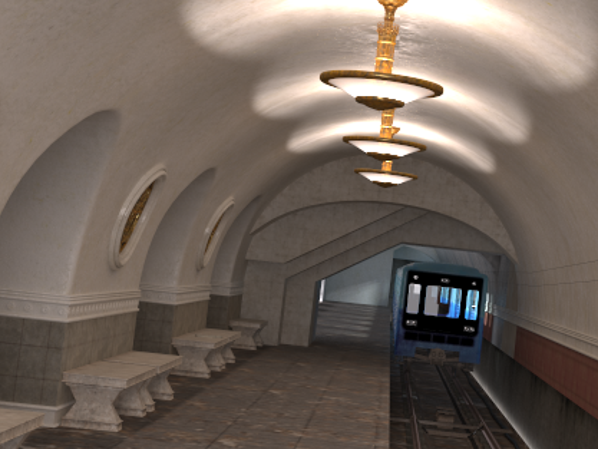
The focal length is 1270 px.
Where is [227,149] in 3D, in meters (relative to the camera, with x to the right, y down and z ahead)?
(-0.90, -0.95, 16.40)

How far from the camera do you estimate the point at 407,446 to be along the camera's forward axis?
20.0 m

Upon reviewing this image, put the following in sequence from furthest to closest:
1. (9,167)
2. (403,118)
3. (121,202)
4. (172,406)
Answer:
(403,118) > (172,406) > (121,202) > (9,167)

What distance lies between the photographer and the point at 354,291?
205 ft

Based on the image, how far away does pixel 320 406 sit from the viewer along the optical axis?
1601 centimetres

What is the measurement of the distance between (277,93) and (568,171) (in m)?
3.46

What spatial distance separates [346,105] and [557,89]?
6059mm

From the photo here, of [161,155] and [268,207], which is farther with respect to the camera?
[268,207]

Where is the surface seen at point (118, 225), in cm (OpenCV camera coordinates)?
(-183, 1, 1328)

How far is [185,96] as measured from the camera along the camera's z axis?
483 inches

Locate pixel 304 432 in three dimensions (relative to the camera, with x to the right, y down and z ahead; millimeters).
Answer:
(70, 2177, 13466)

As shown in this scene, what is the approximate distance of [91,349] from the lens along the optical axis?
13.3 m

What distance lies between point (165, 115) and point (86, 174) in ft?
3.19

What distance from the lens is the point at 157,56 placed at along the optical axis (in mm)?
10329

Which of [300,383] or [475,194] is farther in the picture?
[475,194]

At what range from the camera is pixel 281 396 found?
16725 mm

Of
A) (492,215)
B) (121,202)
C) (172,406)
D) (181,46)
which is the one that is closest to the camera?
(181,46)

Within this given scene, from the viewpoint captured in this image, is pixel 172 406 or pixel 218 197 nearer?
pixel 172 406

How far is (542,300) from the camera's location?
69.2 ft

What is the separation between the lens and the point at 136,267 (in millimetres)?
15096

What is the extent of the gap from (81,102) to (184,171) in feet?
17.6

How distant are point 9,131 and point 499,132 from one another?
27.5 feet

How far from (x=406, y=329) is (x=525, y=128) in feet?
57.8
